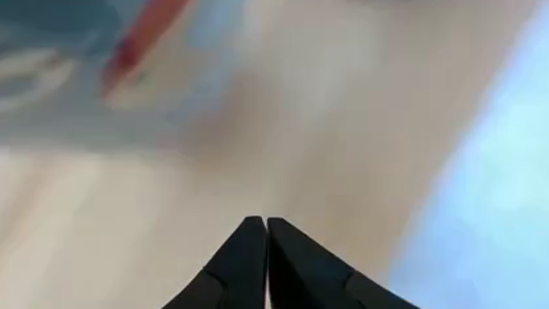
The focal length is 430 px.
1. How far is the spot at pixel (x=404, y=307) from me, looking through this camera?
1: 0.7 inches
2: 1.1 inches
3: 2.5 inches
4: 1.7 inches
3
2. Check: the spot at pixel (x=136, y=267) nearer than 3 inches to camera?
1: Yes
2: No
2
3. Distance from the spot at pixel (x=547, y=63) to the spot at pixel (x=177, y=159)?
1: 6.0 inches
2: 11.8 inches
1
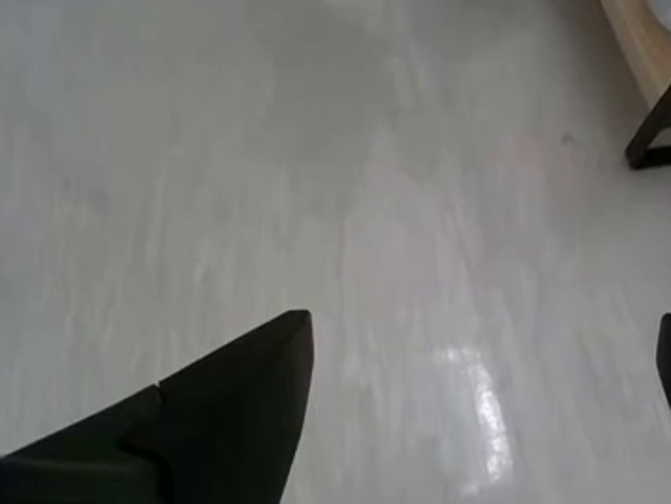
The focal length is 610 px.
4. How far is the spot at pixel (x=2, y=356) from me, looking through this camera?
1: 21.0 inches
2: 10.6 inches
2
5. Check: the spot at pixel (x=273, y=388) nearer than 1.6 inches to camera?
1: Yes
2: No
2
6. Distance from the spot at pixel (x=506, y=378) to the spot at pixel (x=331, y=247)?
1: 10.1 inches
2: 6.2 inches
3: 3.8 inches
4: 2.4 inches
3
